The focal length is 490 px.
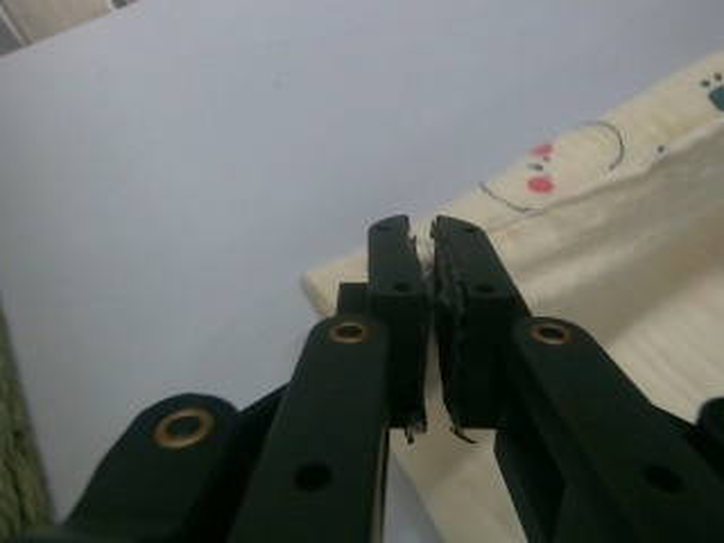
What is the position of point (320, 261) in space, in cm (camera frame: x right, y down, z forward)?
(-1.6, -0.4, 18.9)

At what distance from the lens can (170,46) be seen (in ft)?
0.90

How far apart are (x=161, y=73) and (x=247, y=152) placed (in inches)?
3.27

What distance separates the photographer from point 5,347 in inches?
7.02

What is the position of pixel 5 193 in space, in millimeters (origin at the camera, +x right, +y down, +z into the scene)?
(-158, -35, 227)

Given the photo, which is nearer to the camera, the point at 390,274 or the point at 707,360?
the point at 390,274

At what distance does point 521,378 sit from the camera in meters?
0.07

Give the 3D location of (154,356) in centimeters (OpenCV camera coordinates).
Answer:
(-7.2, 3.0, 17.5)

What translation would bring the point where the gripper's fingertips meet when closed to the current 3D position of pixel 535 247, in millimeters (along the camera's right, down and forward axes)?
(36, -9, 34)

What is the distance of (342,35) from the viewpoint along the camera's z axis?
0.27 metres

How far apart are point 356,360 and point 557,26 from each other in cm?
24.9

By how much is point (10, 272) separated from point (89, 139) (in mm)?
75

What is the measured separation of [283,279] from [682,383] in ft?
0.45

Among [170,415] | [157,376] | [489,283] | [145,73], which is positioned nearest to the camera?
[170,415]

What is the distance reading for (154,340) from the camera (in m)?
0.18

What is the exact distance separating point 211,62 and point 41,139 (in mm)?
90

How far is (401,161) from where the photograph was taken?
0.692ft

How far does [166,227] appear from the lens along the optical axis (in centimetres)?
20.6

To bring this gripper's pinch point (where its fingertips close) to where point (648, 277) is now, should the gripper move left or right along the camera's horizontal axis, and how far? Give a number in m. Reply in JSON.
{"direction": "right", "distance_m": 0.083}

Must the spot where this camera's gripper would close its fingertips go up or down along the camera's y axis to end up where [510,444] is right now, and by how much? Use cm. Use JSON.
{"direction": "down", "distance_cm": 2.5}

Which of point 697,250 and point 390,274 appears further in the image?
point 697,250

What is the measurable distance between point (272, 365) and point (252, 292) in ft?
0.10

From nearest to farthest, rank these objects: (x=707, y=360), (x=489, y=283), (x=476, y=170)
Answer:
(x=489, y=283) → (x=707, y=360) → (x=476, y=170)

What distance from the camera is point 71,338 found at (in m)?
0.18

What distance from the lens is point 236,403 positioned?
163 millimetres

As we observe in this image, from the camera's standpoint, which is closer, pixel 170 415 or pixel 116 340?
pixel 170 415

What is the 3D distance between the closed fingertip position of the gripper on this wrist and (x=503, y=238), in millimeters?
43
